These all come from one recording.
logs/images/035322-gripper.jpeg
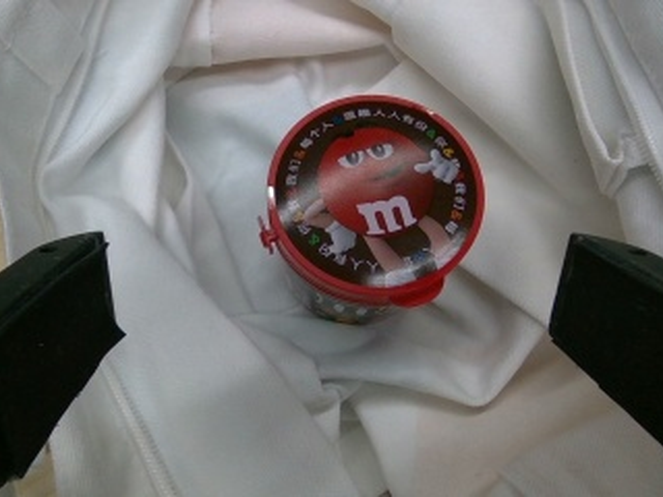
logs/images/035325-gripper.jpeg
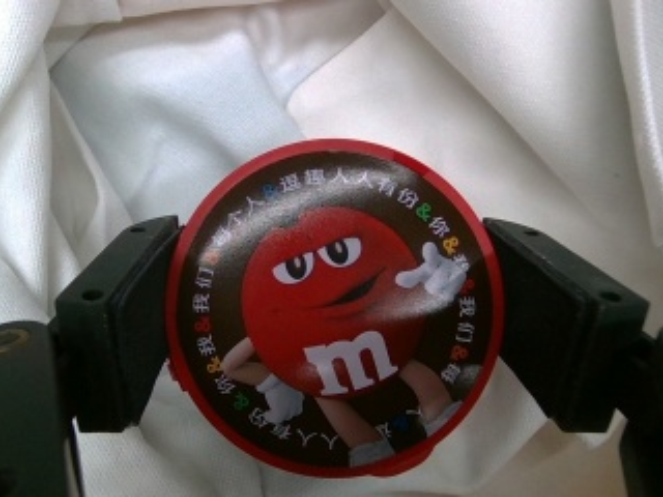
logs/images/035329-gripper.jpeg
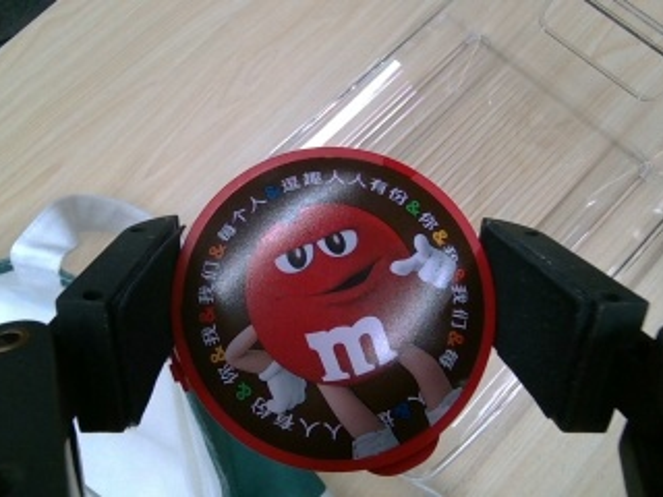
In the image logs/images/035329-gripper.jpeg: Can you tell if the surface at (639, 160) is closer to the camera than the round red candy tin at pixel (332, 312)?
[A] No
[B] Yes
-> A
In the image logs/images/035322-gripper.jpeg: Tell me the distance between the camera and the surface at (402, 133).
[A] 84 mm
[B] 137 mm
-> B
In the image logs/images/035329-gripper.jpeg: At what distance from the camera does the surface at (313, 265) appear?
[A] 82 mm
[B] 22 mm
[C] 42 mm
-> A
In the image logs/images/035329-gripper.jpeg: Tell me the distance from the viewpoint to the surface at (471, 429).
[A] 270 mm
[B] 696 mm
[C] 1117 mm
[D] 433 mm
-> A
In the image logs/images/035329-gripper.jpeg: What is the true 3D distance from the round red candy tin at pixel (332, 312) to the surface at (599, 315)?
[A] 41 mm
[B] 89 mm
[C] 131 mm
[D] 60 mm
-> A
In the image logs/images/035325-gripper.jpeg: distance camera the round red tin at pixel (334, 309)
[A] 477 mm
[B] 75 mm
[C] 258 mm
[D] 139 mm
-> B
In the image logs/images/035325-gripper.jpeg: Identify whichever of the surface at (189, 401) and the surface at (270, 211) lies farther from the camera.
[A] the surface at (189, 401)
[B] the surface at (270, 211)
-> A
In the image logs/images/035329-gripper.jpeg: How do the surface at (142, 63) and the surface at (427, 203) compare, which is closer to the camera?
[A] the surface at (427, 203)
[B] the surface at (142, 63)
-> A
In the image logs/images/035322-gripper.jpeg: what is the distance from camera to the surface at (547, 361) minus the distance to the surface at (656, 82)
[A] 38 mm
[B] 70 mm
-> A
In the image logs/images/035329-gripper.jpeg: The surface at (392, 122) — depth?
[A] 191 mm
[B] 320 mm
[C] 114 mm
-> B
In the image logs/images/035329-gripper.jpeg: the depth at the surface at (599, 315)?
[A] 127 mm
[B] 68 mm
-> B
